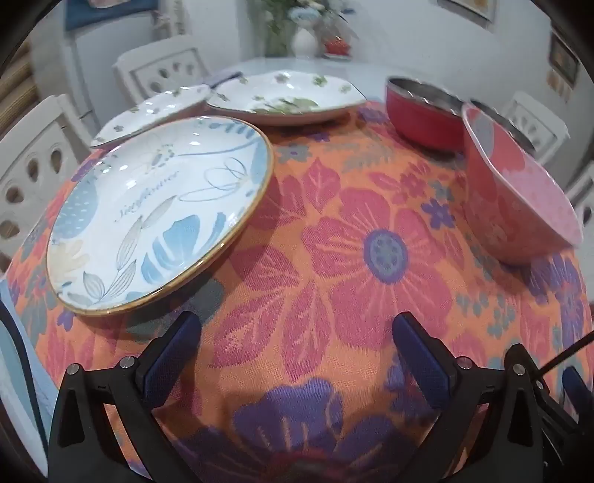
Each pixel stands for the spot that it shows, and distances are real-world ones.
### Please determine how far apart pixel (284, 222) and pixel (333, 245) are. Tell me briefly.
Pixel (284, 222) and pixel (333, 245) sit about 3.4cm from each other.

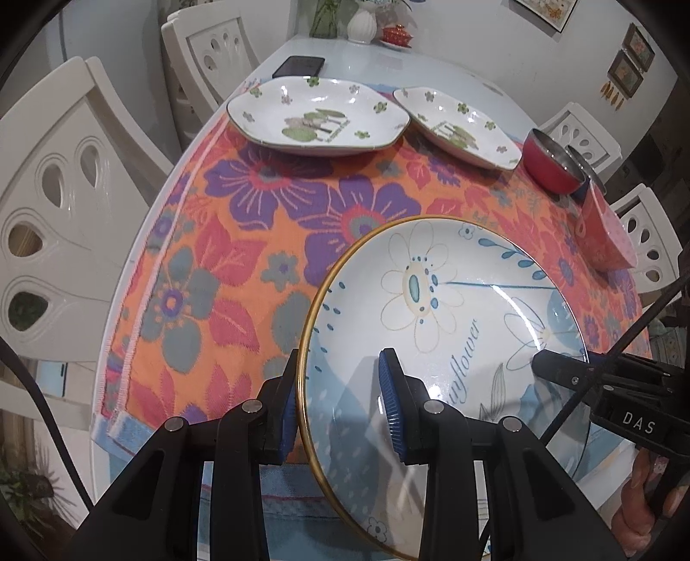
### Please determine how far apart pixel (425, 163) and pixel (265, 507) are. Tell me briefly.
Pixel (425, 163) and pixel (265, 507) sit about 32.9cm from each other.

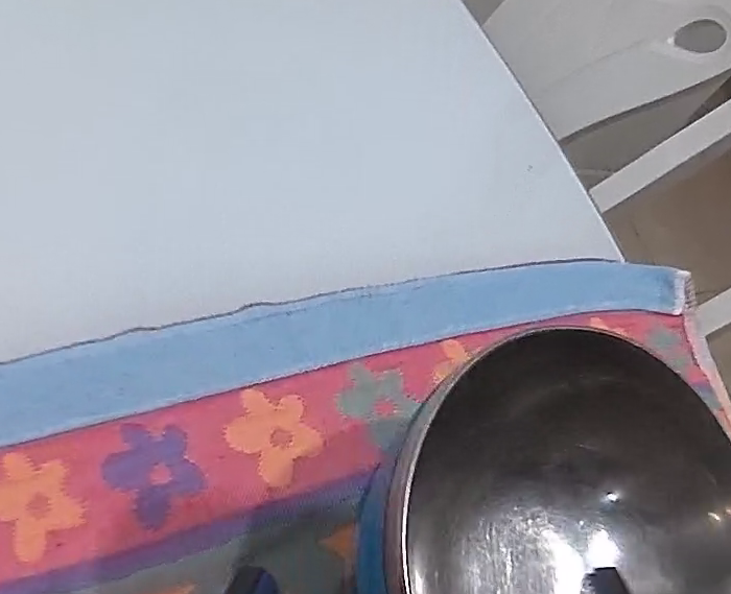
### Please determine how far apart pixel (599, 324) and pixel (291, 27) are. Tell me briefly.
Pixel (599, 324) and pixel (291, 27) sit about 21.4cm from each other.

